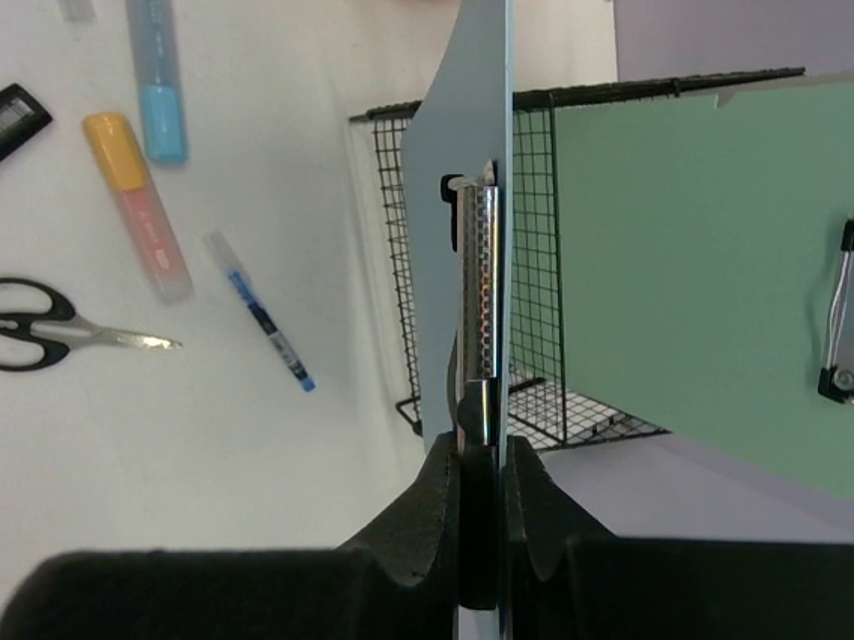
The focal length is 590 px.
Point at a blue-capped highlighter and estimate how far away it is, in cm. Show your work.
Position in the image: (148, 50)
Opposite edges: (137, 80), (177, 76)
Apparent size = √((177 − 137)² + (80 − 76)²) = 40 px
Physical size ≈ 2.4 cm
Depth = focal length × physical size ÷ apparent size = 590 × 2.4 ÷ 40 = 35.4 cm
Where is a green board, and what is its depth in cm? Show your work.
Position in the image: (702, 212)
Opposite edges: (746, 92), (758, 463)
Apparent size = √((758 − 746)² + (463 − 92)²) = 371 px
Physical size ≈ 21.7 cm
Depth = focal length × physical size ÷ apparent size = 590 × 21.7 ÷ 371 = 34.5 cm
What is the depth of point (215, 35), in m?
0.385
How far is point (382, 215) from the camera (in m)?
0.483
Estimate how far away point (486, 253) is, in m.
0.116
